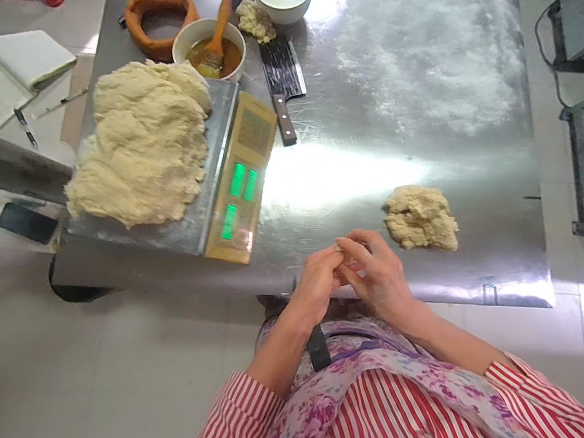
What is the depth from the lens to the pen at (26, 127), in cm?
77.3
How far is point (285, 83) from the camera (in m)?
0.582
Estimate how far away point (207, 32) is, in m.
0.524
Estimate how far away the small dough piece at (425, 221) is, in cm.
50.7
